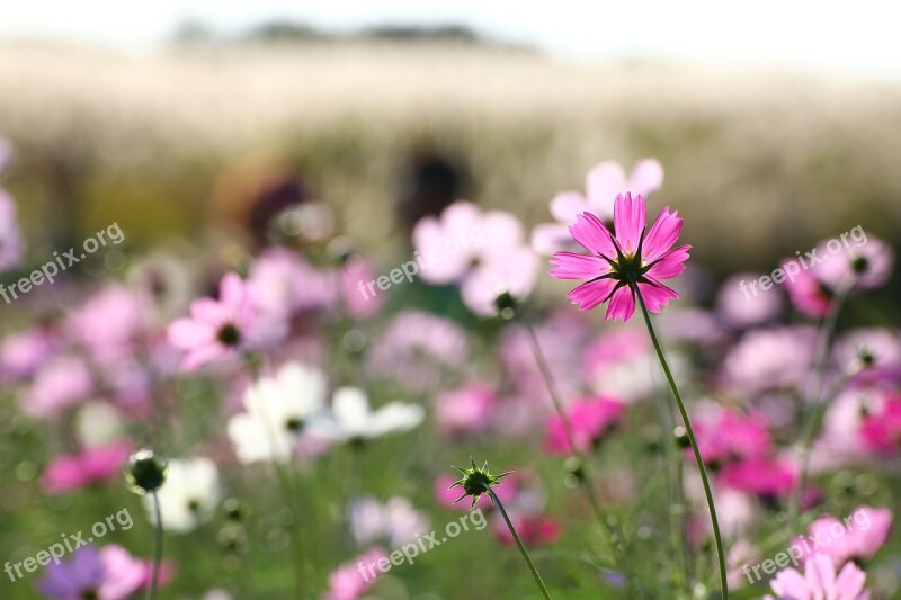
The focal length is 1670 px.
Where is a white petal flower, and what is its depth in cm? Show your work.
Position in the image: (366, 418)
Endpoints: (321, 423), (425, 415)
Apparent size = sqrt((425 - 321)^2 + (423 - 415)^2) = 104 px
True size: about 7.9 cm
Depth = focal length * true size / apparent size = 1670 * 7.9 / 104 = 126.9 cm
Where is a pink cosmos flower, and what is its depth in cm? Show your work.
Position in the image: (623, 259)
Endpoints: (567, 294), (680, 230)
Apparent size = sqrt((680 - 567)^2 + (294 - 230)^2) = 130 px
True size: about 6.7 cm
Depth = focal length * true size / apparent size = 1670 * 6.7 / 130 = 86.1 cm
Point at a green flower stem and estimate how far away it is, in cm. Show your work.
Position in the image: (690, 439)
Endpoints: (632, 281), (726, 599)
Apparent size = sqrt((726 - 632)^2 + (599 - 281)^2) = 332 px
True size: about 15.8 cm
Depth = focal length * true size / apparent size = 1670 * 15.8 / 332 = 79.5 cm
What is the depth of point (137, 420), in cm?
167.3
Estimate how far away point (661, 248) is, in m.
0.85
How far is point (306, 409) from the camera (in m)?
1.26
